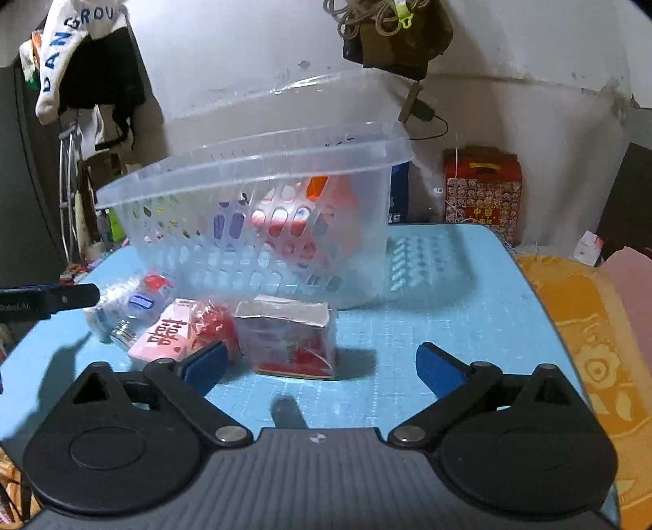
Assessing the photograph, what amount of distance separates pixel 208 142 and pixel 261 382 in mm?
1068

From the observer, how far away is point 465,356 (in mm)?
179

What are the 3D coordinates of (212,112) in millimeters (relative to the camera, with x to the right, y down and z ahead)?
(-403, -580, 940)

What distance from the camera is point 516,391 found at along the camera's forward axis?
0.07 m

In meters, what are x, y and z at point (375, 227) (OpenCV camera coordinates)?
(0.036, -0.031, 0.203)

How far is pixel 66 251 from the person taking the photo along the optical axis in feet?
3.96

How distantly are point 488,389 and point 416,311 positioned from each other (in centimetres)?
15.6

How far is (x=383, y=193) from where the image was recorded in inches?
7.51

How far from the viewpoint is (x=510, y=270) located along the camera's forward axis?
0.25 m

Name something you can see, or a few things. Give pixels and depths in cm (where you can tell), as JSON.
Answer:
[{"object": "clear basket", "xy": [253, 179]}, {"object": "blue bench", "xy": [448, 294], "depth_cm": 23.6}]

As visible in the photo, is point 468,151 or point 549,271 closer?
point 549,271

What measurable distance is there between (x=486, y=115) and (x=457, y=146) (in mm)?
147

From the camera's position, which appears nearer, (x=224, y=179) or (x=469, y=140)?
(x=224, y=179)

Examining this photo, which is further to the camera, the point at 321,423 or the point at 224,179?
the point at 224,179

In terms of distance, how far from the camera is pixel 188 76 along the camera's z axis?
874 millimetres

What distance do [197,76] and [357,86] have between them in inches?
23.11

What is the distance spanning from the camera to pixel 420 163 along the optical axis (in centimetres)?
88.6

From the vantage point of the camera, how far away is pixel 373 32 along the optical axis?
52.8 centimetres
